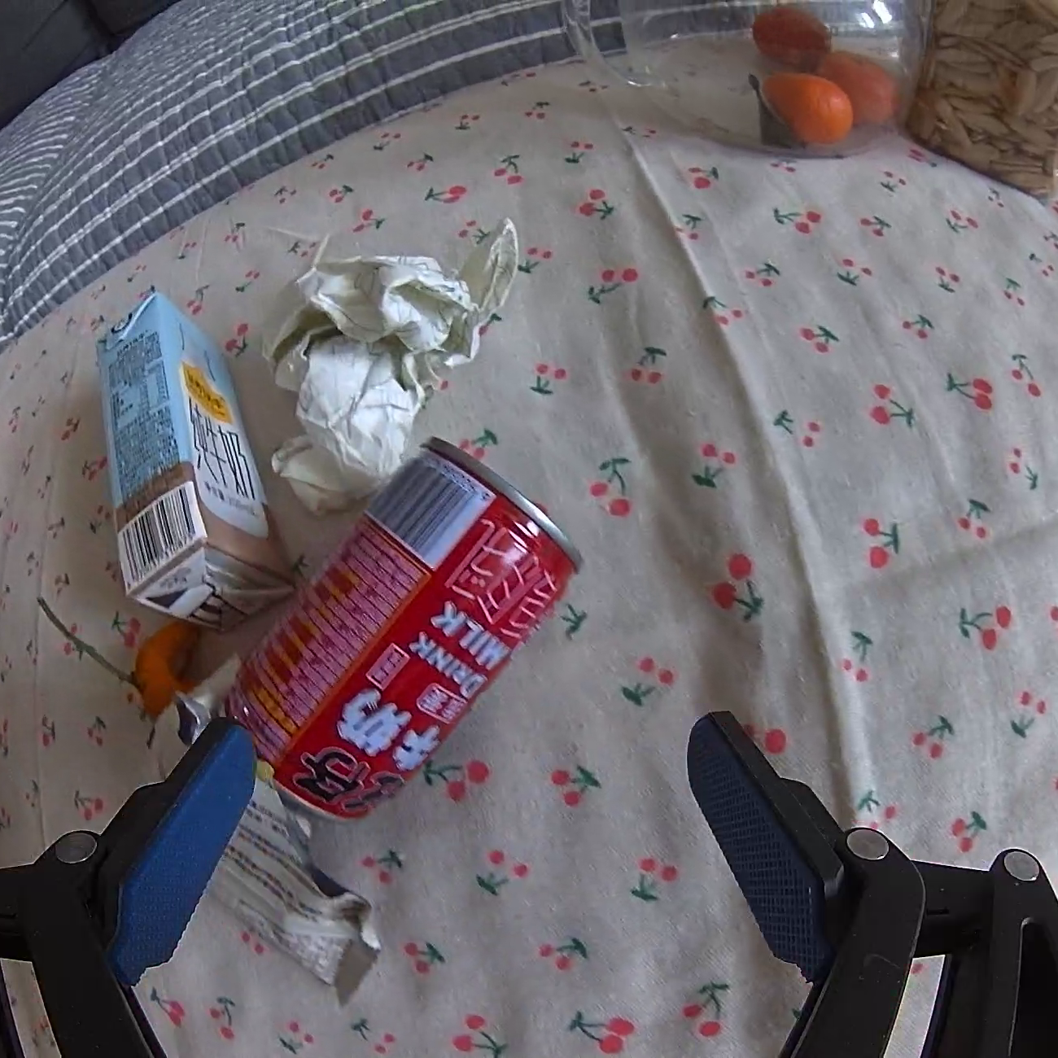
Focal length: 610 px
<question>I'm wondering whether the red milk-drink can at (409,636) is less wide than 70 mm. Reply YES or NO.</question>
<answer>YES.</answer>
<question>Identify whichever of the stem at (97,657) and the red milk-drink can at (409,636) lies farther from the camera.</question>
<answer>The stem.</answer>
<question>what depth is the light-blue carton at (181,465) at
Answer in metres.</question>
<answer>Approximately 0.161 m.</answer>
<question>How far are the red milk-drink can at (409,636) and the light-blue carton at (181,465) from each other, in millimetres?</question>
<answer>Approximately 89 mm.</answer>
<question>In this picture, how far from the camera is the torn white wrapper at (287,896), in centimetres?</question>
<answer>Approximately 16.2 cm.</answer>
